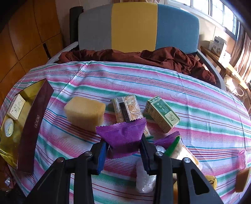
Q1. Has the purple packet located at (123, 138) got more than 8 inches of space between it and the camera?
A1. No.

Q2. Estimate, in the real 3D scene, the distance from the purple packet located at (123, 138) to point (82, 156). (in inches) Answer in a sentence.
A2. I'd say 1.9 inches.

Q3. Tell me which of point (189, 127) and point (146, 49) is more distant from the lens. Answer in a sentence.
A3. The farther one is point (146, 49).

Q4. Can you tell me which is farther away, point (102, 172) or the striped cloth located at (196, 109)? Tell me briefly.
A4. The striped cloth located at (196, 109), I'd say.

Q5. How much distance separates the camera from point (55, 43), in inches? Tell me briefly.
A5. 32.2 inches or so.

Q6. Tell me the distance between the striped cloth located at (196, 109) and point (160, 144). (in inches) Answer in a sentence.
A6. My estimate is 6.1 inches.

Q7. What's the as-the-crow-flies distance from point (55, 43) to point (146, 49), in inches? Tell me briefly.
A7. 46.1 inches

